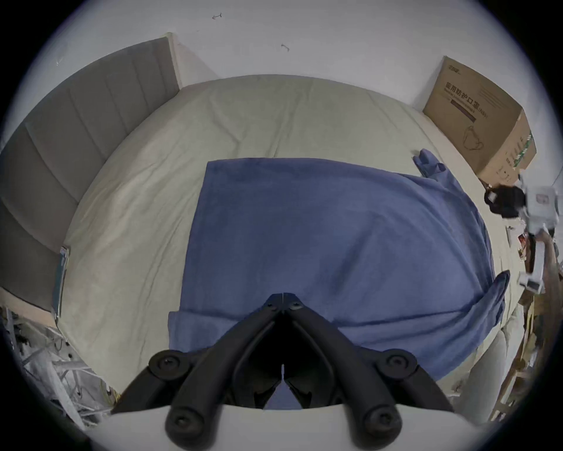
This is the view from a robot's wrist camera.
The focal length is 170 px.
Find out if the point at (355, 94) is farther than 10 inches from the camera
Answer yes or no.
Answer: Yes.
Estimate the distance from the camera to the point at (140, 219).
Answer: It's about 8.0 inches away.
What's the camera depth reading for the point at (204, 176)?
Answer: It's about 9.6 inches away.
How long would a straight line from the point at (286, 131) to the point at (300, 168) be?
Answer: I get 4.8 inches.
How far is the point at (286, 131) from where the picture was taken?
Answer: Maybe 12.3 inches.
How far away from the viewer does the point at (300, 168) sit?
Answer: Depth: 10.1 inches.
